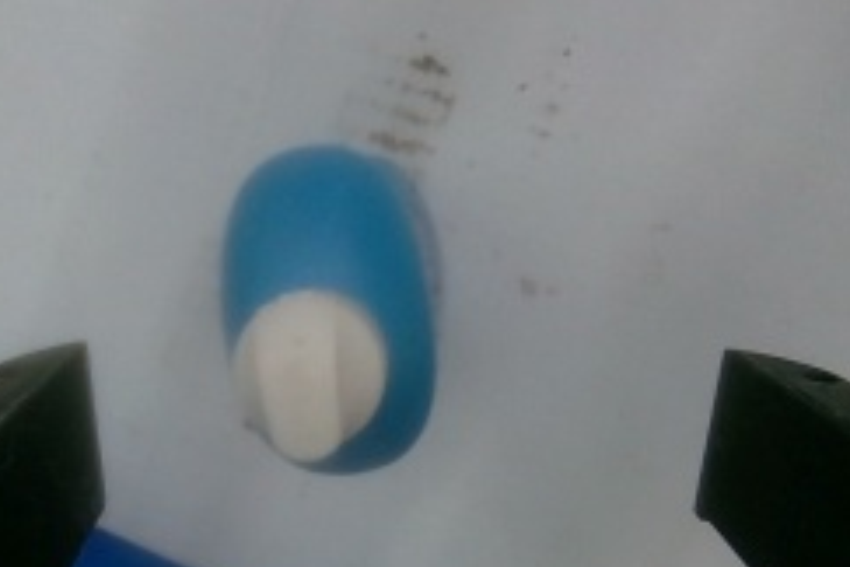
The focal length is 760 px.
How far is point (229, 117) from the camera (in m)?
0.34
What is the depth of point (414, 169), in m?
0.33
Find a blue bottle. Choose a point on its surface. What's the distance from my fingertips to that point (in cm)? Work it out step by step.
Where the fingertips would meet: at (394, 404), depth ≈ 11.2 cm
Blue bottle: at (327, 250), depth ≈ 17.2 cm
Forward = object depth - fingertip depth = 17.2 - 11.2 = 6.0 cm
Right of the fingertips ≈ -1.0 cm
Down from the fingertips ≈ -3.1 cm
Straight-line distance = √(forward² + right² + down²) = √(6.0² + (-1.0)² + (-3.1)²) = 6.8 cm
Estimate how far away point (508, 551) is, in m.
0.36
